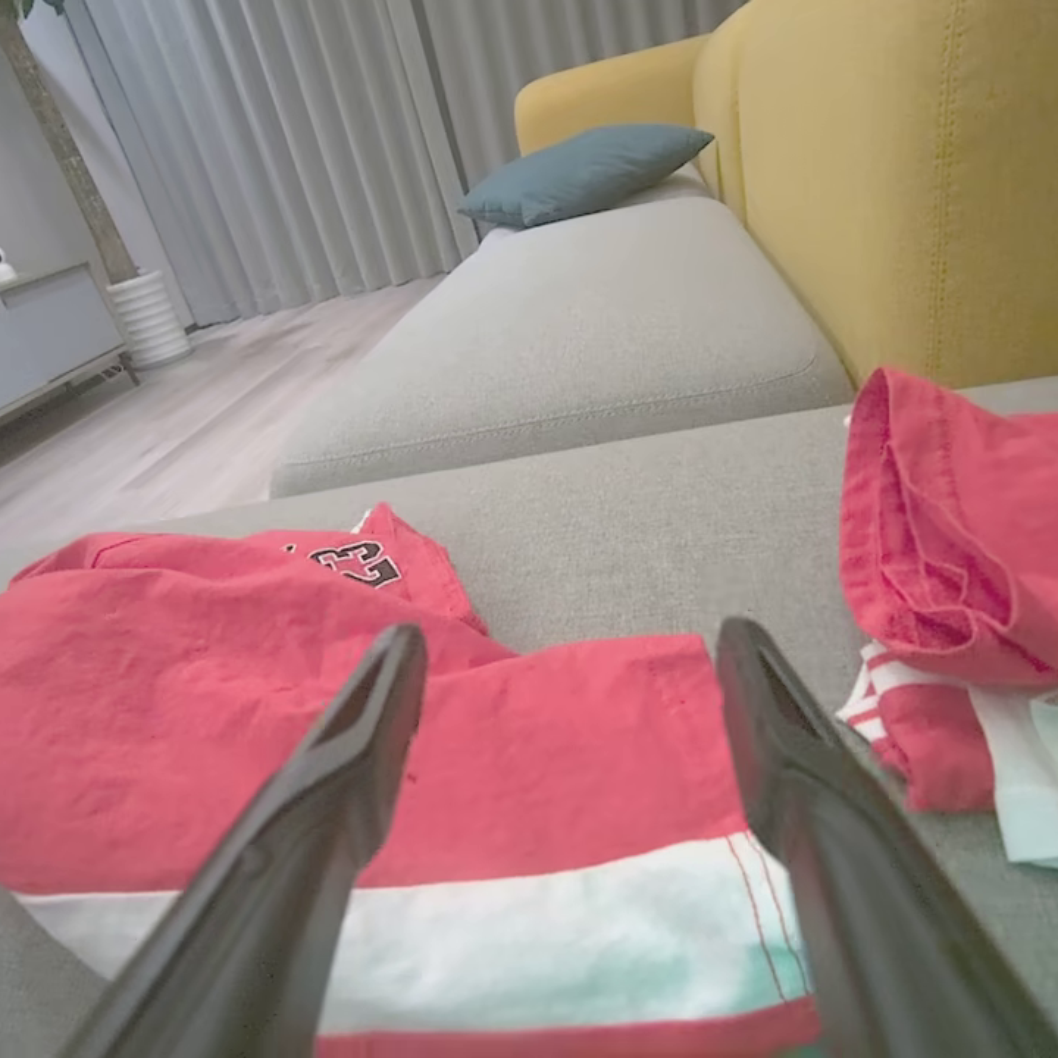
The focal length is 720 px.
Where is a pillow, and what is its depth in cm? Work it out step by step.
Position in the image: (569, 181)
Edges: (478, 219), (692, 129)
Size in the image = sqrt((692 - 478)^2 + (219 - 129)^2) = 232 px
Physical size ≈ 52.2 cm
Distance = focal length * physical size / size in the image = 720 * 52.2 / 232 = 162.0 cm
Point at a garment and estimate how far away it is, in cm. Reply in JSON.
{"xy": [569, 920], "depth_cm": 16.8}
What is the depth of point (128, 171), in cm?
347.5
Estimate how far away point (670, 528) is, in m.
0.320
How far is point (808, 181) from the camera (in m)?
0.756
